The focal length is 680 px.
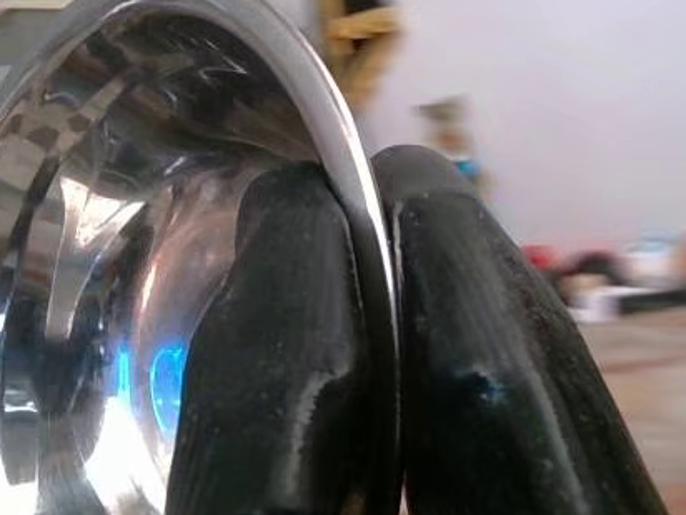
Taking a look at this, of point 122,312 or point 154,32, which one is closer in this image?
point 154,32

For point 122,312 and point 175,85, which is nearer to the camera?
point 175,85

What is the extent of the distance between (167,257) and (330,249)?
4.14 inches

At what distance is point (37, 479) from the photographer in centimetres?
16.5

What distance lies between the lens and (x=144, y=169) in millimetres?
156

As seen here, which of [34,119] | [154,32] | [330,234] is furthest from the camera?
[34,119]

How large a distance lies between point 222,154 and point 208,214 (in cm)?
1.6

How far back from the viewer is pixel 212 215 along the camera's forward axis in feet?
0.502

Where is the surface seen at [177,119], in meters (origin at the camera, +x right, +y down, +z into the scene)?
(-0.035, -0.029, 0.142)

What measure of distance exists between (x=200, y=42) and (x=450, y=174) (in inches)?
2.18

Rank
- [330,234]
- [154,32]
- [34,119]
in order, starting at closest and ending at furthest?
[330,234] < [154,32] < [34,119]

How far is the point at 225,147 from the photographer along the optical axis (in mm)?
142

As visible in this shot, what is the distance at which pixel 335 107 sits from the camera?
3.02 inches

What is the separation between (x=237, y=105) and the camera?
0.127m

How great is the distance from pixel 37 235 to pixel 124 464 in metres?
0.061

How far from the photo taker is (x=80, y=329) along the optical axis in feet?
0.560

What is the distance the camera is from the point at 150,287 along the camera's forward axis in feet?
0.547

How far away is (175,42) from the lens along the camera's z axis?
117 mm

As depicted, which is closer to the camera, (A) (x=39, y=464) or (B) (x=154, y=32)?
(B) (x=154, y=32)

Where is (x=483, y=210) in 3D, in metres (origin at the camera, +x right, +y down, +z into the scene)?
(0.015, -0.005, 0.073)

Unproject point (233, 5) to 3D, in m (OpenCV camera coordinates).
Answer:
(-0.015, -0.035, 0.091)

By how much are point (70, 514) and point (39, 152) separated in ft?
0.284

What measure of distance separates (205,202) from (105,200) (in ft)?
0.091
